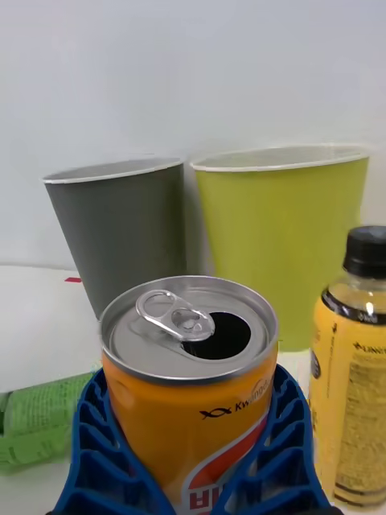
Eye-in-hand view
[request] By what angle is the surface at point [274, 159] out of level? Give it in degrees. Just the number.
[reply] 74
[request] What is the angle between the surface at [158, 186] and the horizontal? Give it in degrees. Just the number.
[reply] 79
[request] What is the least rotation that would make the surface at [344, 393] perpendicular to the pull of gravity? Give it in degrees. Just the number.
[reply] 89
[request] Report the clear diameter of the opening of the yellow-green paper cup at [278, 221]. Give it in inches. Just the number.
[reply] 7
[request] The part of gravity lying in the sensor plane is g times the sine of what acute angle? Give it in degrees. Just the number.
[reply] 67
